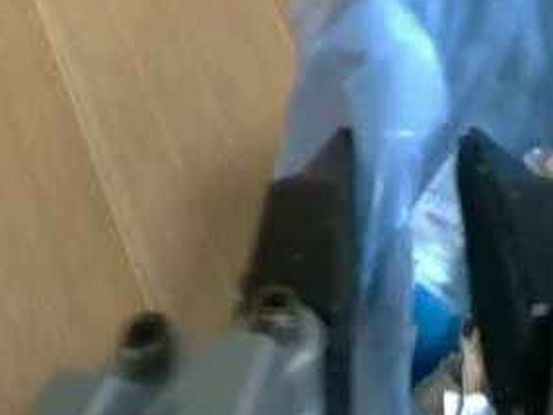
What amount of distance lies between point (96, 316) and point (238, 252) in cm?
8.6

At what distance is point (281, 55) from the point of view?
44.3 cm

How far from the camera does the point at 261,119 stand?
0.427 meters

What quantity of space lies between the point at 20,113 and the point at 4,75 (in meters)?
0.024

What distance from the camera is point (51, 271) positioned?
1.291 ft

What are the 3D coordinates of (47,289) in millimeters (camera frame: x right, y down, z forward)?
(-131, 35, 391)

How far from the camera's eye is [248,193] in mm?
412

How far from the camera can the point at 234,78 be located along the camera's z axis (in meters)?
0.436

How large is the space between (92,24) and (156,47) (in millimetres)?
45

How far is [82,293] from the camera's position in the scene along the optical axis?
390 mm

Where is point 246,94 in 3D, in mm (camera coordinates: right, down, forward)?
(-19, -57, 432)

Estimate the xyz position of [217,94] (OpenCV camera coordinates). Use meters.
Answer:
(-0.038, -0.057, 0.432)

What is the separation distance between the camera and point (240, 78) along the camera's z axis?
1.430 feet

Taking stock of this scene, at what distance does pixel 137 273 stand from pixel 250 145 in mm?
93

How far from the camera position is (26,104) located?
42.4 cm

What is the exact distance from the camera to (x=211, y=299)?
391 millimetres
